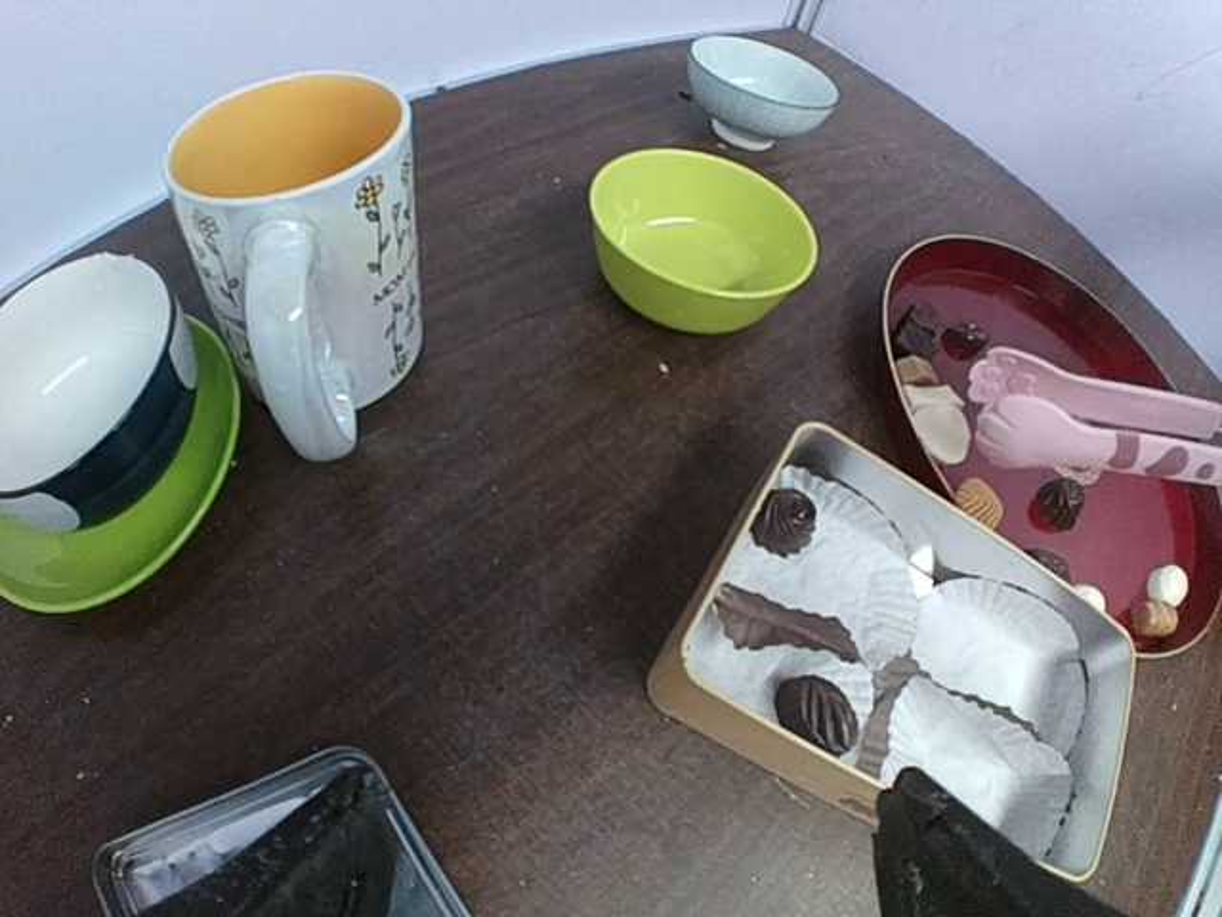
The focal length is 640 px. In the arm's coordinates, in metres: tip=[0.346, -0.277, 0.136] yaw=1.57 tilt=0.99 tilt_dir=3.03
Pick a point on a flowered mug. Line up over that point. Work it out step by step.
Flowered mug: at (291, 172)
Going straight down, the gripper lands at: (569, 823)
Offset right in the picture ≈ -0.131 m
Offset up in the picture ≈ 0.207 m
Picture right, in the arm's axes = (cos(yaw), sin(yaw)) = (cos(1.57), sin(1.57)) = (0.001, 1.000)
Picture up, in the arm's axes = (-sin(yaw), cos(yaw)) = (-1.000, 0.001)
Move = offset right × picture right + offset up × picture up = -0.131 × (0.001, 1.000) + 0.207 × (-1.000, 0.001) = (-0.207, -0.131) m
Target = tip + move = (0.346, -0.277) + (-0.207, -0.131) = (0.139, -0.408) m
Length of the move = √((-0.207)² + (-0.131)²) = 0.245 m
Lined up to begin with (within 0.02 m)? 0.245 ≥ 0.02, so no
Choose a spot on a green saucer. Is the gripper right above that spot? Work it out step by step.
Green saucer: at (73, 572)
Going straight down, the gripper lands at: (569, 823)
Offset right in the picture ≈ -0.209 m
Offset up in the picture ≈ 0.063 m
Picture right, in the arm's axes = (cos(yaw), sin(yaw)) = (cos(1.57), sin(1.57)) = (0.001, 1.000)
Picture up, in the arm's axes = (-sin(yaw), cos(yaw)) = (-1.000, 0.001)
Move = offset right × picture right + offset up × picture up = -0.209 × (0.001, 1.000) + 0.063 × (-1.000, 0.001) = (-0.063, -0.209) m
Target = tip + move = (0.346, -0.277) + (-0.063, -0.209) = (0.283, -0.486) m
Length of the move = √((-0.063)² + (-0.209)²) = 0.218 m
Lined up (within 0.02 m)? 0.218 ≥ 0.02, so no
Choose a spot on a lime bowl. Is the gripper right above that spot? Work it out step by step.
Lime bowl: at (701, 243)
Going straight down, the gripper lands at: (569, 823)
Offset right in the picture ≈ 0.055 m
Offset up in the picture ≈ 0.283 m
Picture right, in the arm's axes = (cos(yaw), sin(yaw)) = (cos(1.57), sin(1.57)) = (0.001, 1.000)
Picture up, in the arm's axes = (-sin(yaw), cos(yaw)) = (-1.000, 0.001)
Move = offset right × picture right + offset up × picture up = 0.055 × (0.001, 1.000) + 0.283 × (-1.000, 0.001) = (-0.283, 0.055) m
Target = tip + move = (0.346, -0.277) + (-0.283, 0.055) = (0.063, -0.222) m
Length of the move = √((-0.283)² + 0.055²) = 0.288 m
Lined up (within 0.02 m)? 0.288 ≥ 0.02, so no
